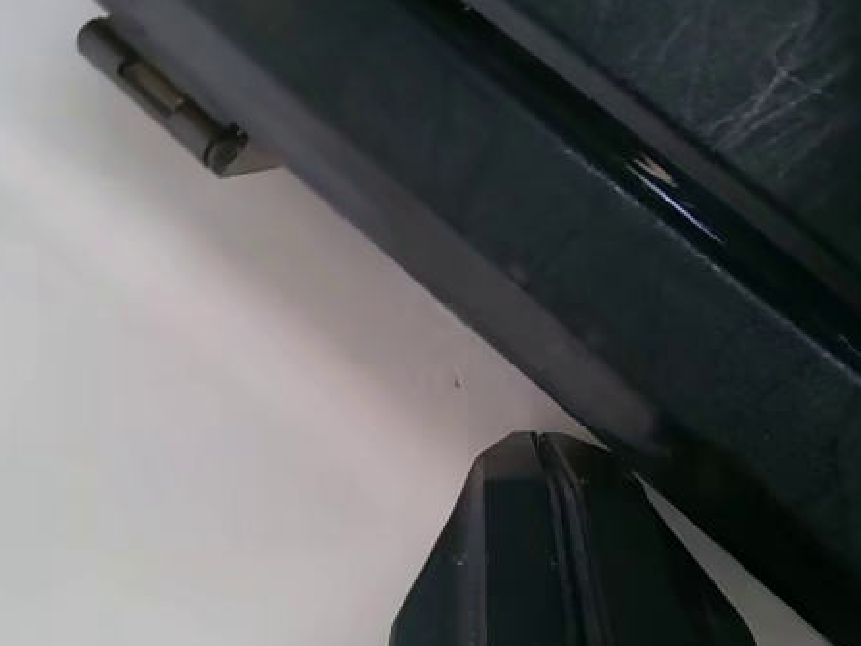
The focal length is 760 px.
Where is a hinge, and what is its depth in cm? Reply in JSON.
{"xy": [170, 103], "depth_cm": 9.0}
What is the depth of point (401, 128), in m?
0.07
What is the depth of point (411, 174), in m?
0.07
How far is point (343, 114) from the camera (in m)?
0.07
